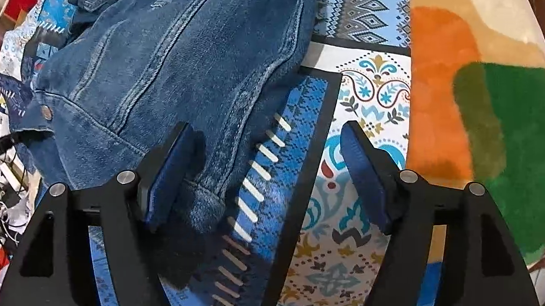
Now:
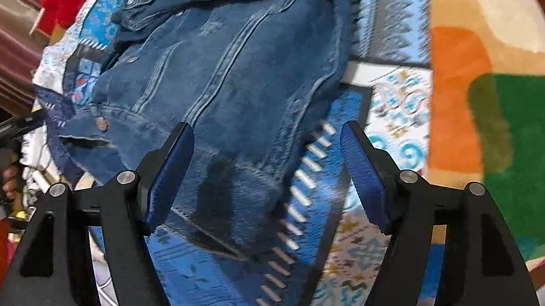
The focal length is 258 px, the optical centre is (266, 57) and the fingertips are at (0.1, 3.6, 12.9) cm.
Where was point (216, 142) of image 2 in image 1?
[150, 140]
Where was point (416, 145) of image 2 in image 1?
[393, 145]
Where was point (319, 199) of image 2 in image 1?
[270, 216]
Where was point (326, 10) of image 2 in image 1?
out of view
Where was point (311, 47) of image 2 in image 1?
[268, 24]
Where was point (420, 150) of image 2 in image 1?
[399, 152]
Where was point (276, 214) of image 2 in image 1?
[219, 230]
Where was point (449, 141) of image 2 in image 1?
[433, 141]
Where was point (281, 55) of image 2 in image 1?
[231, 33]
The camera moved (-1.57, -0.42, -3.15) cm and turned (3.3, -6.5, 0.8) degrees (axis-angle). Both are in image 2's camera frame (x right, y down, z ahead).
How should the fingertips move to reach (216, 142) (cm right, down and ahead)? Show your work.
Match in image 1: (150, 140)
Lens distortion: too large to triangulate
Depth ≈ 14.6 cm
Right of the camera ≈ -3.0 cm
Down from the camera ≈ 5.1 cm
From the fingertips = (right, down, depth) - fingertips = (-3.0, 5.1, 14.6) - (0.1, 3.6, 12.9) = (-3.1, 1.5, 1.7) cm
Between the fingers? no
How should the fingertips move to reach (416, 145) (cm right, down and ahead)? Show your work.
Match in image 1: (393, 145)
Lens distortion: too large to triangulate
Depth ≈ 14.0 cm
Right of the camera ≈ 9.7 cm
Down from the camera ≈ 5.7 cm
From the fingertips = (right, down, depth) - fingertips = (9.7, 5.7, 14.0) - (0.1, 3.6, 12.9) = (9.6, 2.1, 1.1) cm
Between the fingers? no
